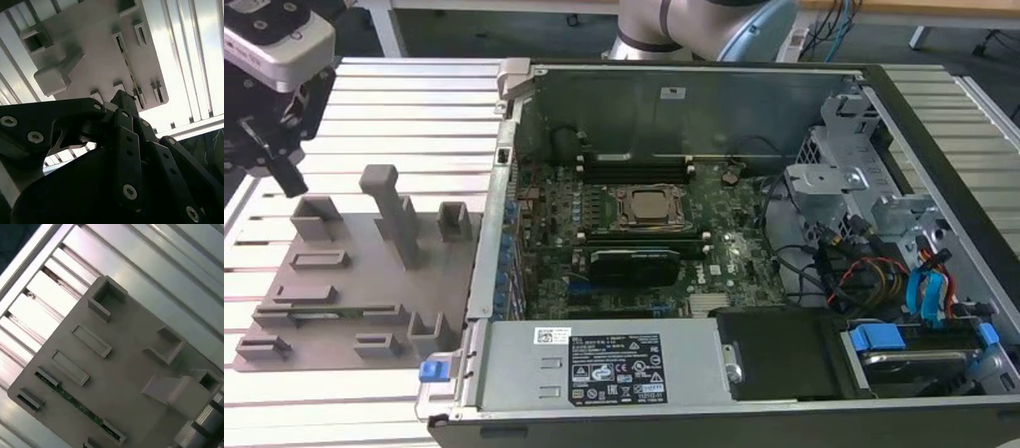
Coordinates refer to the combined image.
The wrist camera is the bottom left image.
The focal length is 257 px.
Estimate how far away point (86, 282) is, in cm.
34.9
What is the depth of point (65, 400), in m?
0.341
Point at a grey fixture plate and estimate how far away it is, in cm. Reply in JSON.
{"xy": [122, 365], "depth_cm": 34.3}
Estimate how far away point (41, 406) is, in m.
0.341
